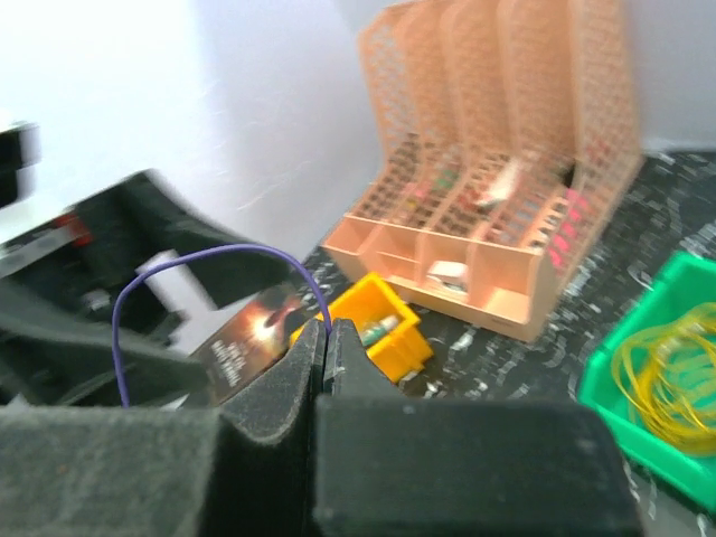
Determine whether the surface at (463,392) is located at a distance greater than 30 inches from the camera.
No.
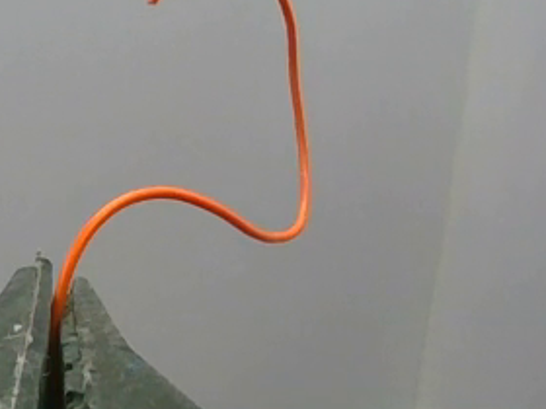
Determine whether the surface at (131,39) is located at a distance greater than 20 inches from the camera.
Yes.
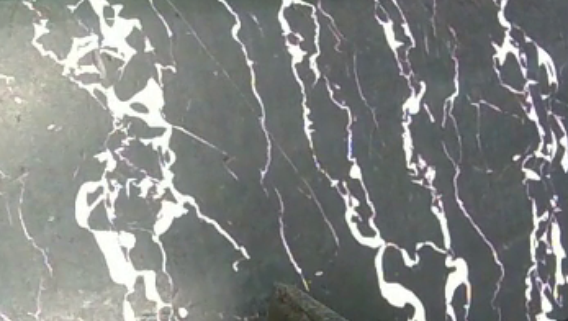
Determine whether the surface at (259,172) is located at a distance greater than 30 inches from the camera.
No.
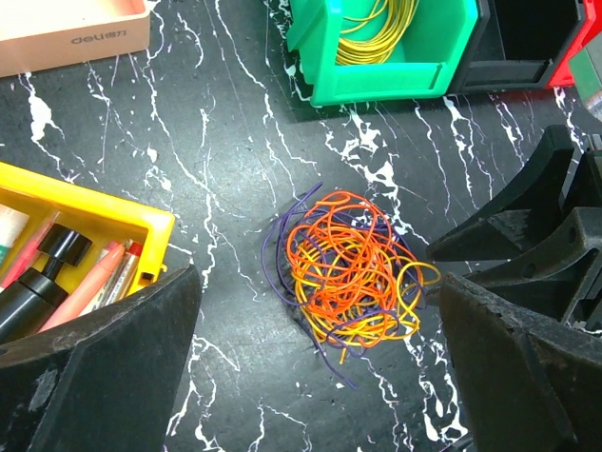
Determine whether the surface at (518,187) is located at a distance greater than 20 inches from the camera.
No.
